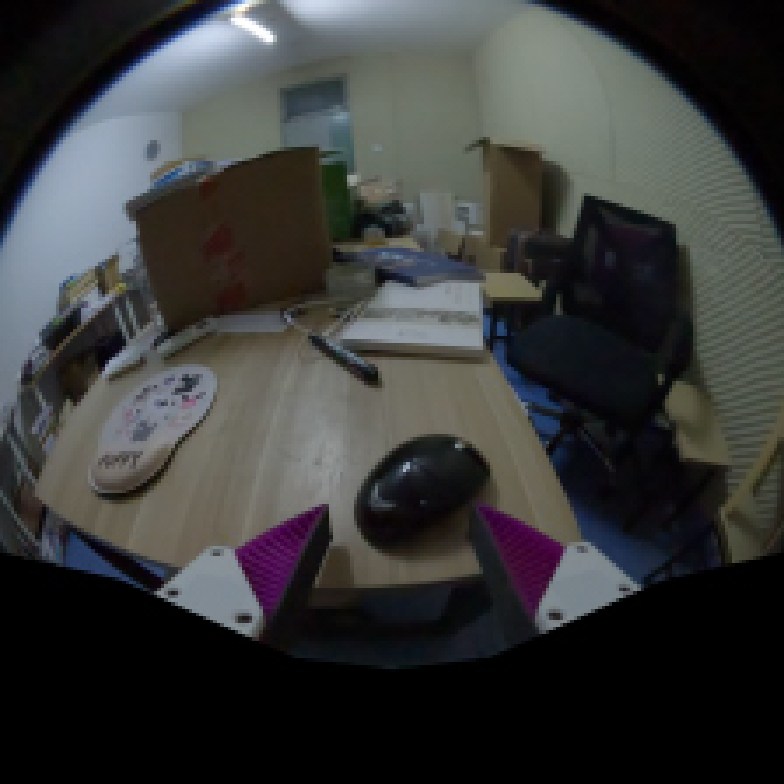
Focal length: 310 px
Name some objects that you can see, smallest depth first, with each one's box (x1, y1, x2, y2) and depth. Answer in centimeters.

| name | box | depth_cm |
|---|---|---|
| black computer mouse | [354, 434, 490, 546] | 18.5 |
| black pen | [308, 332, 382, 385] | 34.6 |
| white book | [340, 280, 486, 357] | 41.2 |
| brown cardboard box | [136, 147, 332, 329] | 48.2 |
| clear plastic container | [326, 262, 374, 298] | 50.6 |
| blue book | [357, 248, 483, 287] | 58.3 |
| green box | [322, 150, 354, 242] | 84.6 |
| black office chair | [508, 196, 693, 480] | 90.7 |
| wooden stool | [483, 273, 542, 350] | 130.4 |
| brown cardboard box | [466, 136, 542, 248] | 148.9 |
| brown cardboard box | [462, 231, 486, 266] | 216.3 |

